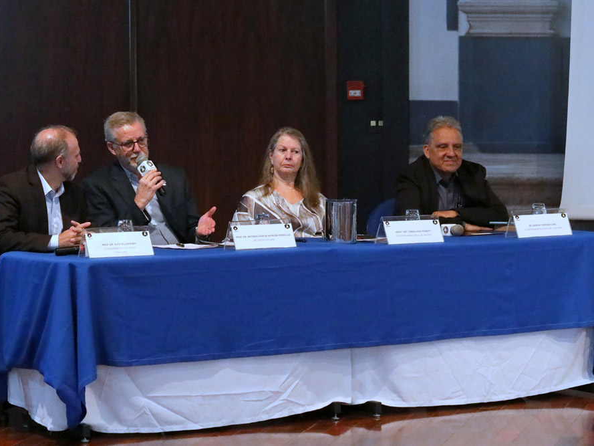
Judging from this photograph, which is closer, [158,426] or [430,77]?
[158,426]

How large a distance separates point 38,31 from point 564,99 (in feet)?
11.1

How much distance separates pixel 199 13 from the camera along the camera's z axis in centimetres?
1100

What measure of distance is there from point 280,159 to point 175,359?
2.07 meters

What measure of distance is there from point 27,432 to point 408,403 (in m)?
1.44

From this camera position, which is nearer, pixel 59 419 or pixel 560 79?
pixel 59 419

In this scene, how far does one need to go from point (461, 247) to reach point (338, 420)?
802 mm

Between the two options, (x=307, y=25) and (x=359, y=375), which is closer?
(x=359, y=375)

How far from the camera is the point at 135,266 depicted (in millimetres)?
5504

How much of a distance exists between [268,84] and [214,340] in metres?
5.62

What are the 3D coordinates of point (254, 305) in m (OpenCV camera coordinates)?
(-0.15, 0.29, 5.80)

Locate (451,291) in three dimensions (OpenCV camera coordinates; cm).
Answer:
(58, 26, 627)

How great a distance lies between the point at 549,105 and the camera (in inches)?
412

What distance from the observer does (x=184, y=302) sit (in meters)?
5.65

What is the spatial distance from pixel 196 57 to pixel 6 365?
5.42 m

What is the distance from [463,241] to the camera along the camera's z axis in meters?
6.48

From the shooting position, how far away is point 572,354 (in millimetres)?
6771

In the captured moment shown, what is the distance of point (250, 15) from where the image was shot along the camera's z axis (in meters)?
11.1

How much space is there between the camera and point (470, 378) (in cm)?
645

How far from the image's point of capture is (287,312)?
5875mm

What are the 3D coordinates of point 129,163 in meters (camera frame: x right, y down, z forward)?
(-0.72, -0.26, 7.20)
